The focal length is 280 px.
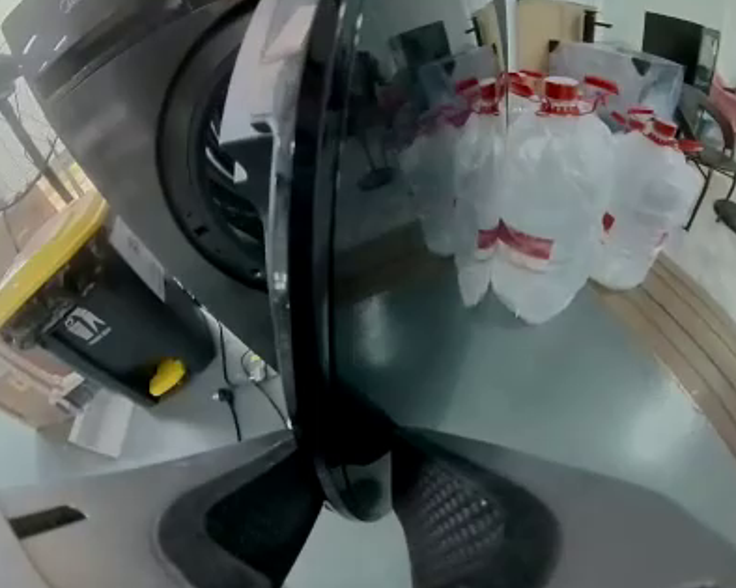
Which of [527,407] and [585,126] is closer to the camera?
[585,126]

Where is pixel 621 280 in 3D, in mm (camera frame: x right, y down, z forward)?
(876, -46, 795)

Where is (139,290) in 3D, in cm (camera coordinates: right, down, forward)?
(-59.9, -1.0, 61.9)

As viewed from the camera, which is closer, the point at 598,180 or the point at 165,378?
the point at 598,180

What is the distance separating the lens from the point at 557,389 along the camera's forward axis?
0.608 m

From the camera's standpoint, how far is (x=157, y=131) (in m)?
0.270

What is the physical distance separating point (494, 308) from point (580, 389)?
318 mm

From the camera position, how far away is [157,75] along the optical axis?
0.736 feet

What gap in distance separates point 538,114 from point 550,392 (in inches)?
24.35

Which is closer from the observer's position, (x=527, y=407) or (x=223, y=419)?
(x=527, y=407)

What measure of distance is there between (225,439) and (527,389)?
2.678 ft

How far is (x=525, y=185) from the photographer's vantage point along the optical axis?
493 mm

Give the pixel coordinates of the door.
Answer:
(372, 107)

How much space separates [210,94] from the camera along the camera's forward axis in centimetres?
27.2

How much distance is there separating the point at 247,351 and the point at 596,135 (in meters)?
1.087

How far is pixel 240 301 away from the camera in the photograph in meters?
0.498

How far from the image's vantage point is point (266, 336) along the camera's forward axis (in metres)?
0.585

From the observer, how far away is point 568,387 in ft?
1.979
